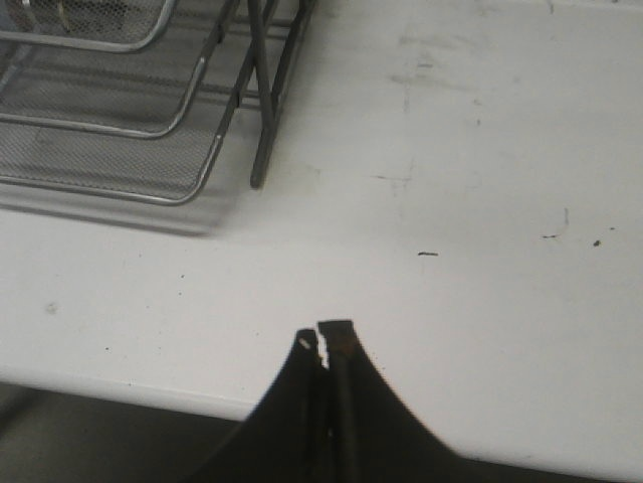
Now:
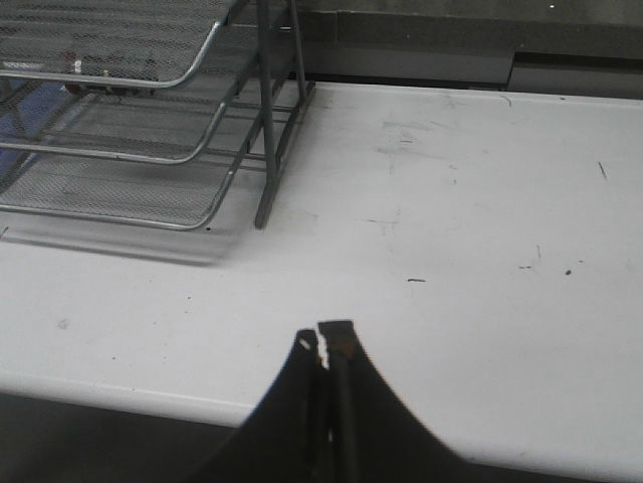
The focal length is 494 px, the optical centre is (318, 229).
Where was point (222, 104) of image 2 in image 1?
[201, 59]
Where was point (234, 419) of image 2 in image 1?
[234, 413]
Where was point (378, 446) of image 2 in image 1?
on the gripper
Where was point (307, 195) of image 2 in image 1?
[309, 143]
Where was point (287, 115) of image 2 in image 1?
[286, 31]
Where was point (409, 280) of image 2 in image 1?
[420, 254]
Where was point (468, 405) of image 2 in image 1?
[476, 404]
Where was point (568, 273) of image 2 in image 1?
[597, 244]
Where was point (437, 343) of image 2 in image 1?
[447, 332]
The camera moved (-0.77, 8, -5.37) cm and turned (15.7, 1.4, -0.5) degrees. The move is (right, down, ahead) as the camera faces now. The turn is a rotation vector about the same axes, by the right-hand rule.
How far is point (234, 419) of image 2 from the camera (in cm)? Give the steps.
Same point in image 1: (234, 413)
Lens distortion: small
With the camera's turn undone = (234, 413) rotated by (-15.7, -1.4, 0.5) degrees = (204, 590)
Disparity in y = 590 - 419 = 171 px
Pixels from centre = 590 - 229 = 361 px
Depth = (focal length * move down - pixels from centre * move ahead) / disparity = (494 * 8 - 361 * (-5.37)) / 171 = (3952 - (-1938.57)) / 171 = 5890.57 / 171 = 34.4 cm
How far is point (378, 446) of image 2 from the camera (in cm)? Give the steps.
Same point in image 1: it moves with the camera, so can't triangulate
Depth ≈ 6.8 cm
